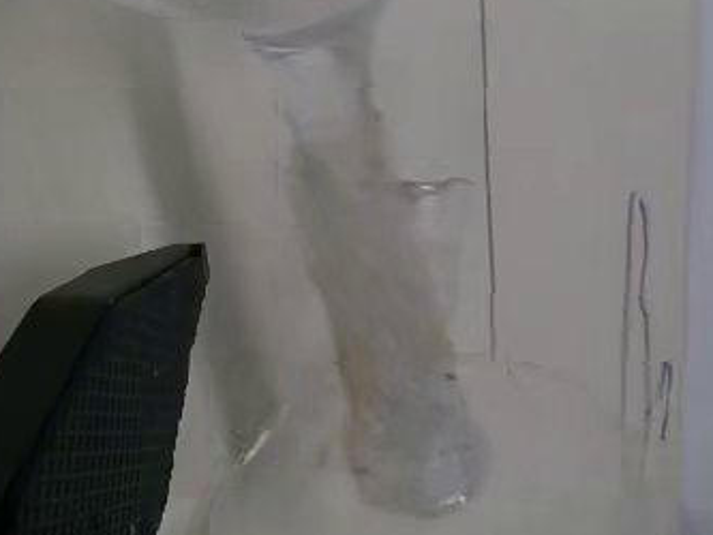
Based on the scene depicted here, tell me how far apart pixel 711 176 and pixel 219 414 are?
483mm

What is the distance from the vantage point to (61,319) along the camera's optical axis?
0.075 m

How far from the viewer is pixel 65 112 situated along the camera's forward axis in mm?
108

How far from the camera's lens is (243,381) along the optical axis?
148 mm

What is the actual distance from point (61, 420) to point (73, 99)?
0.056 m

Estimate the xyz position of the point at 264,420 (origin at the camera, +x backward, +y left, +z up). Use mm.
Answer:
(-154, 16, -27)

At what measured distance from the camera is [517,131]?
0.859ft

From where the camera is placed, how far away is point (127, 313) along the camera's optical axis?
79 mm

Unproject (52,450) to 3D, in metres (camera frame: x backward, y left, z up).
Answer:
(-0.065, 0.022, -0.013)

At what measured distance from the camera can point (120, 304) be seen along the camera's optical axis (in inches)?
3.09

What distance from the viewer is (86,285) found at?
0.269 feet

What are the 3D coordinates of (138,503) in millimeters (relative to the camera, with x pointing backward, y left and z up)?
(-82, 20, -22)

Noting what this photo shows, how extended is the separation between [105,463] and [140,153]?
5.9 centimetres

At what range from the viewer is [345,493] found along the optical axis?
174mm

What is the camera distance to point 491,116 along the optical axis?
0.243 metres

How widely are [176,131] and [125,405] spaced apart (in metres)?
0.059
